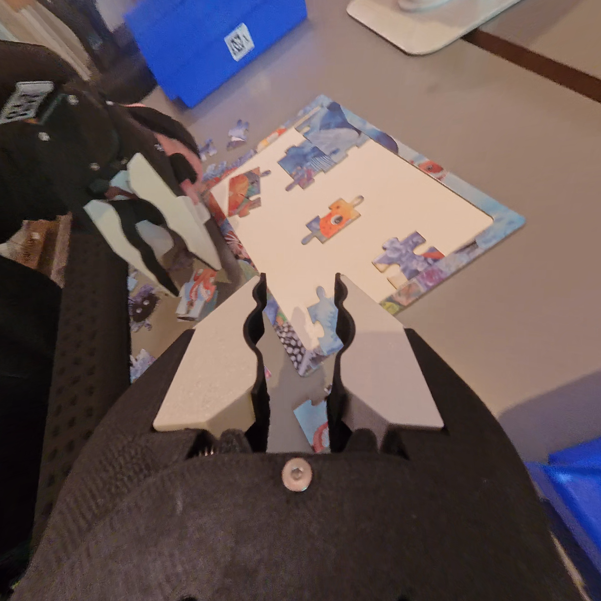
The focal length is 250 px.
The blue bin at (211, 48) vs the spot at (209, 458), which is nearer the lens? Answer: the spot at (209, 458)
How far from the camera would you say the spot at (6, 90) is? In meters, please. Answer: about 0.146 m
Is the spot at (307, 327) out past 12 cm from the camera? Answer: yes
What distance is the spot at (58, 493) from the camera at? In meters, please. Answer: about 0.222 m
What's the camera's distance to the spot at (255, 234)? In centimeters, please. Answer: about 28.9 cm
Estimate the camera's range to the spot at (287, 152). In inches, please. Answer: about 12.8 in
